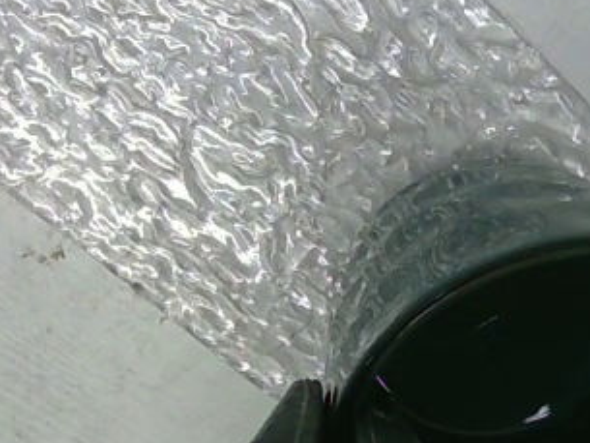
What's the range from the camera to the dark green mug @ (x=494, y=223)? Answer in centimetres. Looks like 12.9 centimetres.
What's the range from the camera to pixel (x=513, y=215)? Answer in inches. Looks like 5.2 inches.
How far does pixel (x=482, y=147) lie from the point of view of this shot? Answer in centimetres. That's 19.8 centimetres.
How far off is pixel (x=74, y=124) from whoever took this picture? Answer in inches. 8.1 inches, roughly.
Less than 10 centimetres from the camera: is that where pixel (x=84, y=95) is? no
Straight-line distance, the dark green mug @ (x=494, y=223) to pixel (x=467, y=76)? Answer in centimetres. That's roughly 7.5 centimetres.
